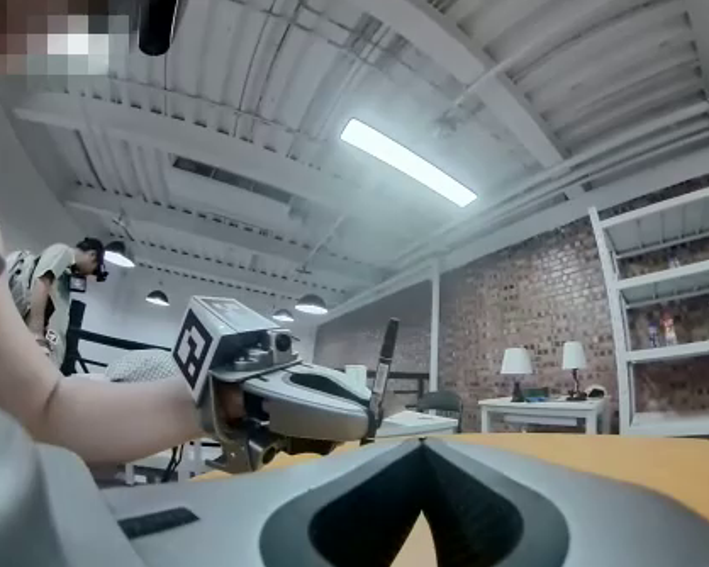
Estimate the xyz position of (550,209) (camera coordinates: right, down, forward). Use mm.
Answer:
(1909, -806, 2043)

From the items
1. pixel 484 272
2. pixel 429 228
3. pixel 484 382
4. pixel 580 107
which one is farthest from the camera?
pixel 429 228

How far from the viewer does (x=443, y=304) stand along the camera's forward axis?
123.45 inches

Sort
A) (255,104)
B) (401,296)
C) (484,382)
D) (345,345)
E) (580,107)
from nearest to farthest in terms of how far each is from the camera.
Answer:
1. (580,107)
2. (255,104)
3. (484,382)
4. (401,296)
5. (345,345)

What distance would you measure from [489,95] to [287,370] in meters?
1.889

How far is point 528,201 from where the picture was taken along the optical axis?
2010mm

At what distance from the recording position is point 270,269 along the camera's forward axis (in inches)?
202.09

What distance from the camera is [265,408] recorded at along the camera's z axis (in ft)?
0.612

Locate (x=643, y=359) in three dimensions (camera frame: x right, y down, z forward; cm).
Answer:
(141.8, 36.3, 72.1)

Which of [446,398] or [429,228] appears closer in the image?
[446,398]

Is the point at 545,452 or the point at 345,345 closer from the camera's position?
the point at 545,452

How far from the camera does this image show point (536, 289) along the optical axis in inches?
79.10

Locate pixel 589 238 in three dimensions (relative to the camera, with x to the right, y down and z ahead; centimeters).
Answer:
(200.5, -45.6, 162.5)

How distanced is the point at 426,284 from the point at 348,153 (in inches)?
79.34

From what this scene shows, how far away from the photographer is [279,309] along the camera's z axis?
533.4 cm

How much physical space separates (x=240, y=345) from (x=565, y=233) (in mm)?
2659

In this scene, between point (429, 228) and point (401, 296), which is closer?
point (429, 228)

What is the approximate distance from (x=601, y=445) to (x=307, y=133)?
280.3 cm

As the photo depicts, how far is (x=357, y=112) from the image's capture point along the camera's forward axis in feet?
6.579

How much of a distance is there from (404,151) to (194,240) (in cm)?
411.7

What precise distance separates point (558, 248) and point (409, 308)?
226.4cm

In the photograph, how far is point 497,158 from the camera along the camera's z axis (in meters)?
2.091

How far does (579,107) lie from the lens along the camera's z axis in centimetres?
133.4
